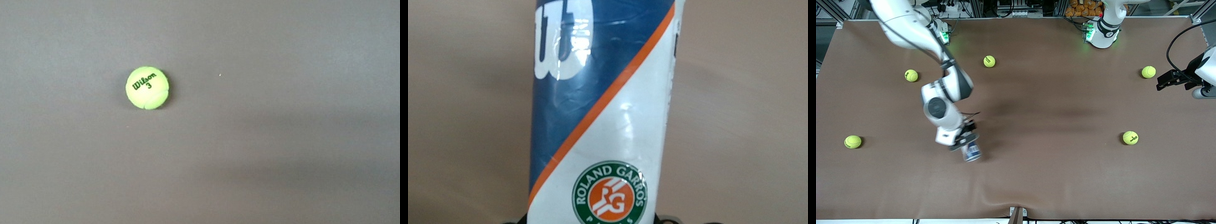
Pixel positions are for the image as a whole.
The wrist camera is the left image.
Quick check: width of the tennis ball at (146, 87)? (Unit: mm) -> 70 mm
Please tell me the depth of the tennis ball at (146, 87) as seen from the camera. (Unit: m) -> 0.497 m
